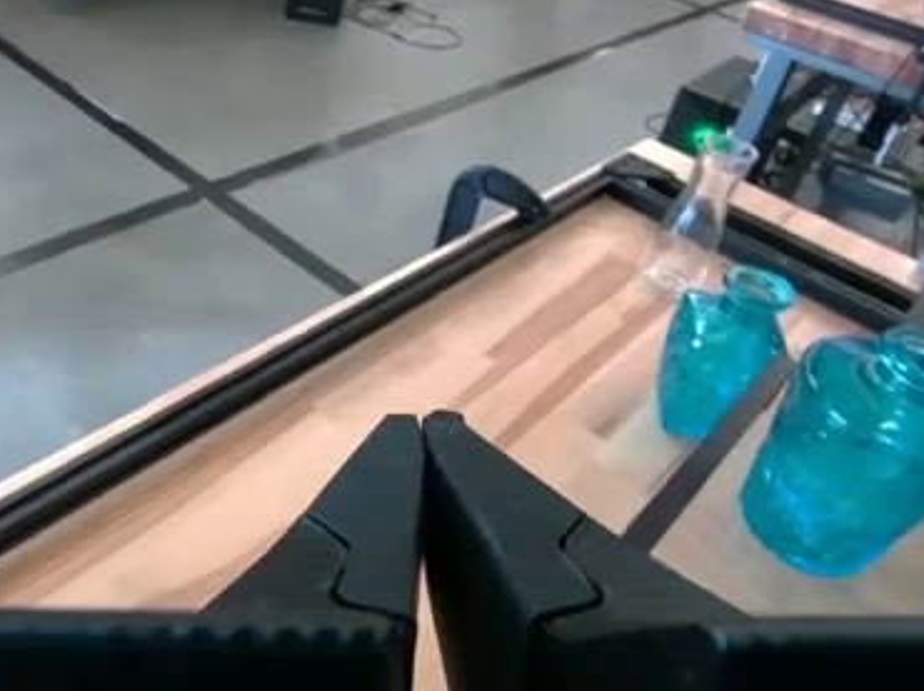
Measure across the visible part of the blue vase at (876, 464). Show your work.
Actual size: about 6.8 cm
Endpoints: (799, 366), (921, 520)
Size in the image = sqrt((921 - 799)^2 + (520 - 366)^2) = 196 px
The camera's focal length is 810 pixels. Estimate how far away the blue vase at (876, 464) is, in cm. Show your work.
Depth = focal length * actual size / size in the image = 810 * 6.8 / 196 = 28.1 cm
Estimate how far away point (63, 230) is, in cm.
214.4
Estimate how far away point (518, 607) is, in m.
0.06
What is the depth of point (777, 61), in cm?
166.8
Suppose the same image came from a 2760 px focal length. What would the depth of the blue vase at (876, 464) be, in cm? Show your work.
Depth = focal length * actual size / size in the image = 2760 * 6.8 / 196 = 95.8 cm
